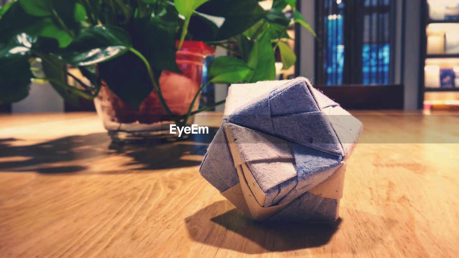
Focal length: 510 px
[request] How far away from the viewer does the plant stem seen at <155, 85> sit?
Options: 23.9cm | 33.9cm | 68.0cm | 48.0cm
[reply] 48.0cm
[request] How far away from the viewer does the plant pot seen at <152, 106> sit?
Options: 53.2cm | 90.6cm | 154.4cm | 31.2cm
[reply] 53.2cm
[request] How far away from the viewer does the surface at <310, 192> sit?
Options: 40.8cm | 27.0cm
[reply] 27.0cm
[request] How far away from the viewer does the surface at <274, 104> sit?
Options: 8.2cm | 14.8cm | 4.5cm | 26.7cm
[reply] 26.7cm
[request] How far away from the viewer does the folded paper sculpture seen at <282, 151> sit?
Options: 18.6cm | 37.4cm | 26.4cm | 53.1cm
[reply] 26.4cm
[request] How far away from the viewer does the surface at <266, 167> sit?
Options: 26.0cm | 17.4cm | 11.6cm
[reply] 26.0cm
